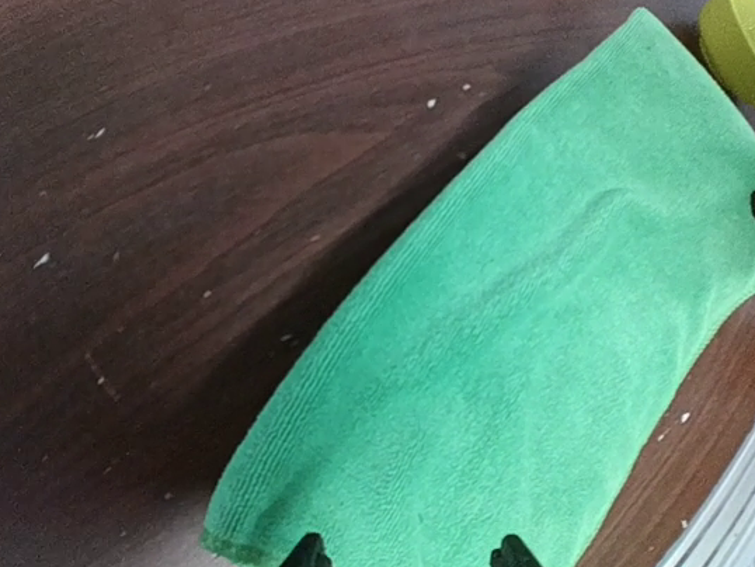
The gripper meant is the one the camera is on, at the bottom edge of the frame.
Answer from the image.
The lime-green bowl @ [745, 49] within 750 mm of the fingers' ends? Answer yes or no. yes
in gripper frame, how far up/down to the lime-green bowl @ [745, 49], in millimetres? up: 157 mm
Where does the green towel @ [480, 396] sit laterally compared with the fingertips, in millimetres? right: 26 mm
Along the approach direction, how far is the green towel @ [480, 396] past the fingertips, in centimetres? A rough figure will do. about 8 cm
